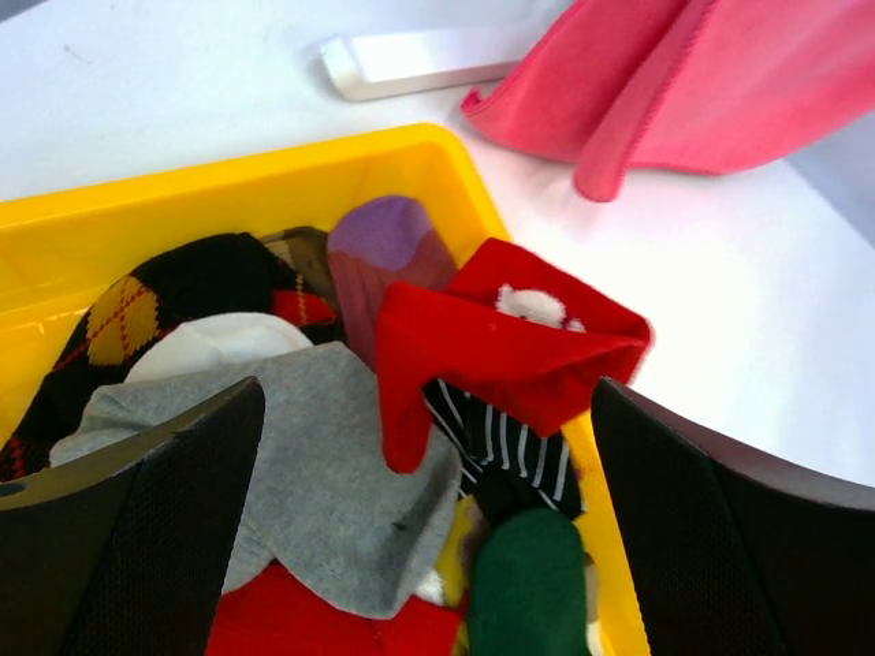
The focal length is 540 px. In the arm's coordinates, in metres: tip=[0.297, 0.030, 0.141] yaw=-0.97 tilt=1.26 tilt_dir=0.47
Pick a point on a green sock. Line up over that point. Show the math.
Green sock: at (527, 611)
Where the gripper would land: (394, 415)
Error right in the image ≈ 0.073 m
Error up in the image ≈ -0.066 m
Image right, in the arm's axes = (cos(yaw), sin(yaw)) = (cos(-0.97), sin(-0.97)) = (0.565, -0.825)
Image up, in the arm's axes = (-sin(yaw), cos(yaw)) = (0.825, 0.565)
Move = error right · image right + error up · image up = 0.073 · (0.565, -0.825) + (-0.066) · (0.825, 0.565) = (-0.013, -0.098) m
Target = tip + move = (0.297, 0.030) + (-0.013, -0.098) = (0.284, -0.068) m
Length of the move = √((-0.013)² + (-0.098)²) = 0.099 m
Lined up before moving (within 0.02 m)? 0.099 ≥ 0.02, so no
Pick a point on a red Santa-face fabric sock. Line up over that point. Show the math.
Red Santa-face fabric sock: at (536, 372)
Where the gripper would land: (394, 415)
Error right in the image ≈ 0.043 m
Error up in the image ≈ 0.014 m
Image right, in the arm's axes = (cos(yaw), sin(yaw)) = (cos(-0.97), sin(-0.97)) = (0.565, -0.825)
Image up, in the arm's axes = (-sin(yaw), cos(yaw)) = (0.825, 0.565)
Move = error right · image right + error up · image up = 0.043 · (0.565, -0.825) + 0.014 · (0.825, 0.565) = (0.036, -0.028) m
Target = tip + move = (0.297, 0.030) + (0.036, -0.028) = (0.333, 0.002) m
Length of the move = √(0.036² + (-0.028)²) = 0.046 m
Lined up before moving (within 0.02 m)? 0.046 ≥ 0.02, so no
